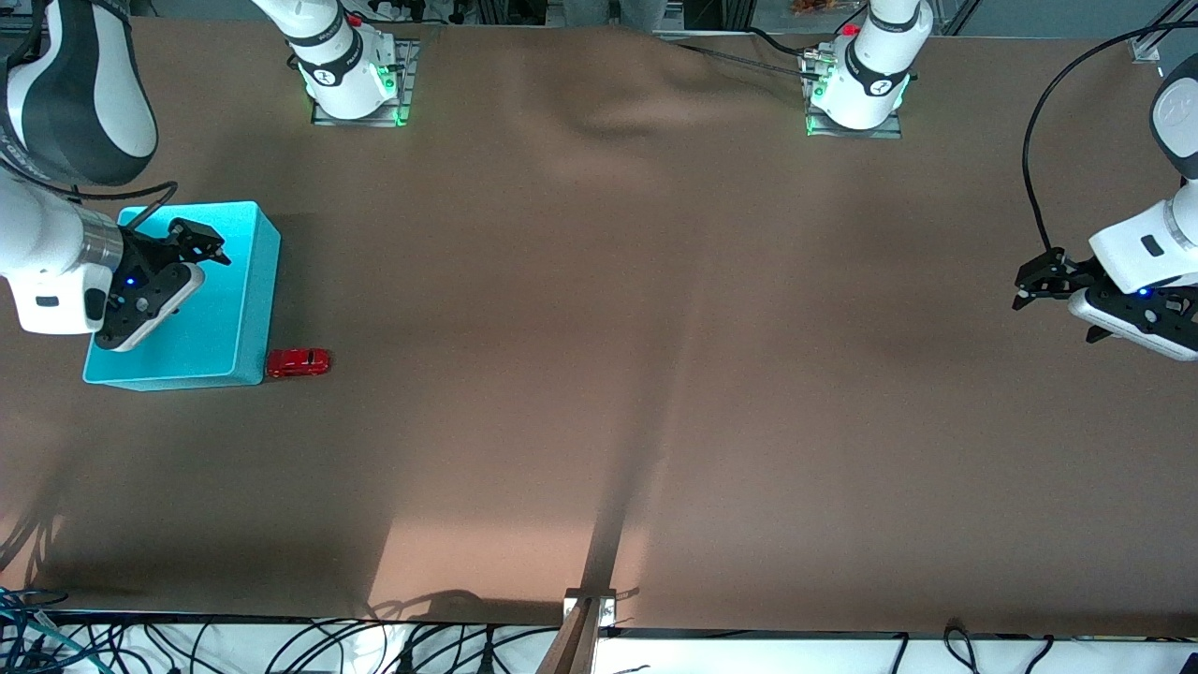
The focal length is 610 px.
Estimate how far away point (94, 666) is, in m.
0.94
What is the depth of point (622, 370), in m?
1.08
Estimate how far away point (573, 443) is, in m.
1.04
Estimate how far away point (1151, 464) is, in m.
1.04
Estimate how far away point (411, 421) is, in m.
1.06
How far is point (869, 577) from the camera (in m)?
0.98
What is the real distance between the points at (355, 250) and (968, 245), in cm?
116.7
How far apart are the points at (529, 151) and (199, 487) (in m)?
0.84
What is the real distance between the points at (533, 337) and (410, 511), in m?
0.36
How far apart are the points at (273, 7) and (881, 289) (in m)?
1.17
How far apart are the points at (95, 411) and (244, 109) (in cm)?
65.1
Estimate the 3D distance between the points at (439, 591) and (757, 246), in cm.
82.3
